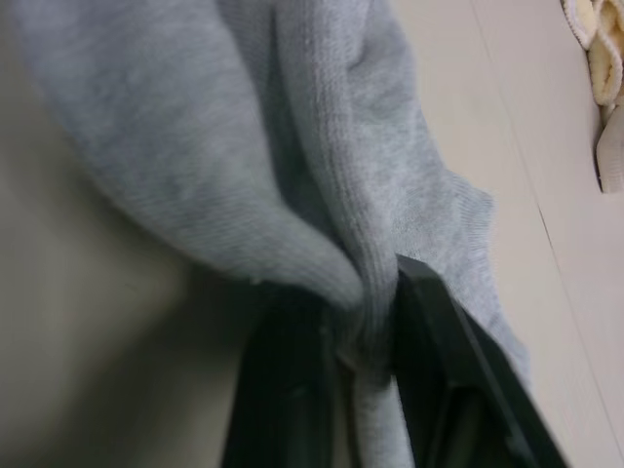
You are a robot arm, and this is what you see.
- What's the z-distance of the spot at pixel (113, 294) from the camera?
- 2.8 inches
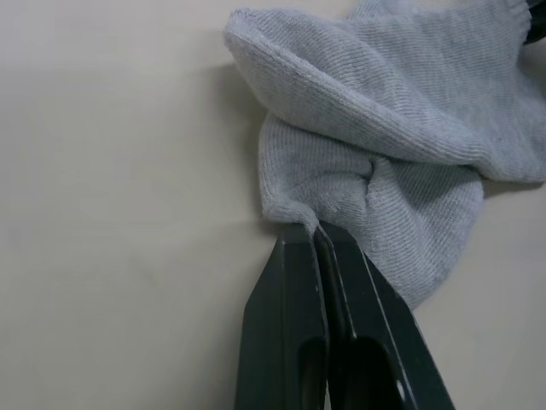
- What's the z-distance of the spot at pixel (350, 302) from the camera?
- 2.4 inches
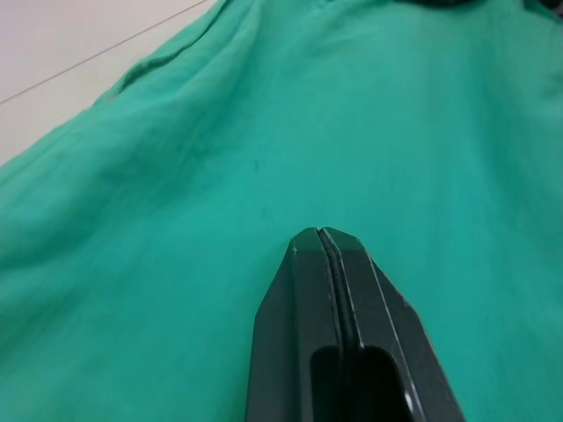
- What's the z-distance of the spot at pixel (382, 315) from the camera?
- 2.4 inches
